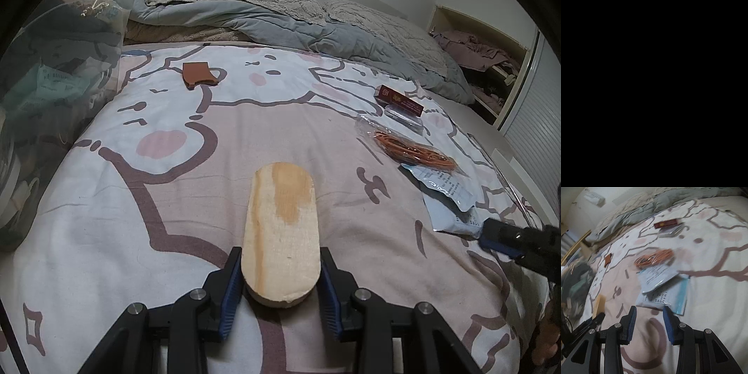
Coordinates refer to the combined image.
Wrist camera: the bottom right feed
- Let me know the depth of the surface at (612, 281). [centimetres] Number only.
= 26.4
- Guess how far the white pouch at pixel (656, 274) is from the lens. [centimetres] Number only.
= 16.6
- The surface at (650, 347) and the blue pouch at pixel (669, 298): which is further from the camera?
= blue pouch at pixel (669, 298)
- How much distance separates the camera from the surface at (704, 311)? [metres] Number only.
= 0.093
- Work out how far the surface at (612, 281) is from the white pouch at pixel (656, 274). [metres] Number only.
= 0.169
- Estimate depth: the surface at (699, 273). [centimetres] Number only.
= 12.9
